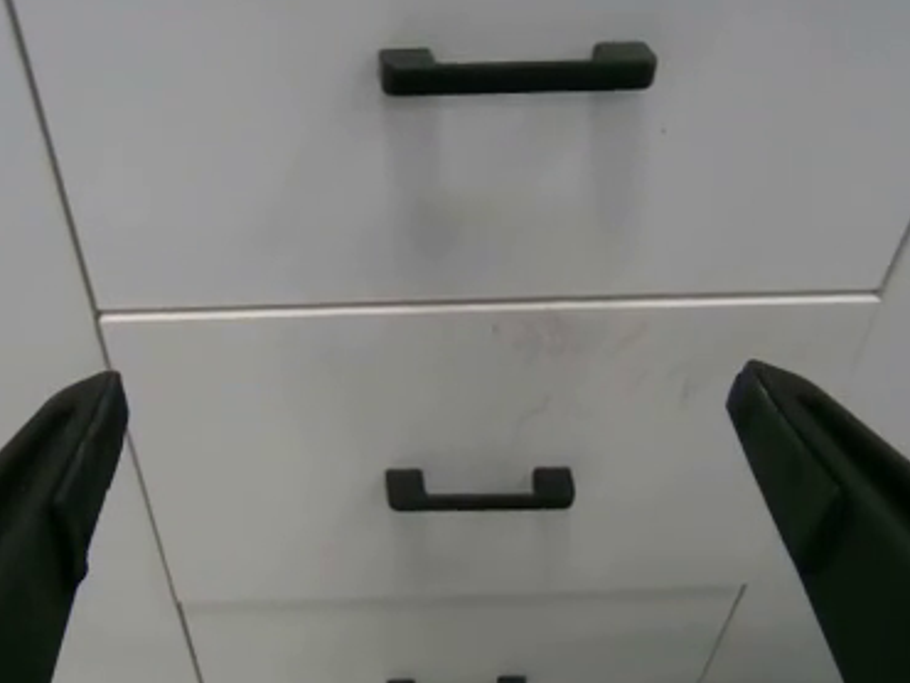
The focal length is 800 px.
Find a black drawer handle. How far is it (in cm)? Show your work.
Location: (621, 65)
Edges: (379, 73), (655, 65)
Size in pixels = sqrt((655 - 379)^2 + (73 - 65)^2) = 276 px
Real size: about 10.6 cm
Distance = focal length * real size / size in pixels = 800 * 10.6 / 276 = 30.7 cm
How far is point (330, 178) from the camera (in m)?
0.34
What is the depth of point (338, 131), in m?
0.33
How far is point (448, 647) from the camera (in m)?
0.58
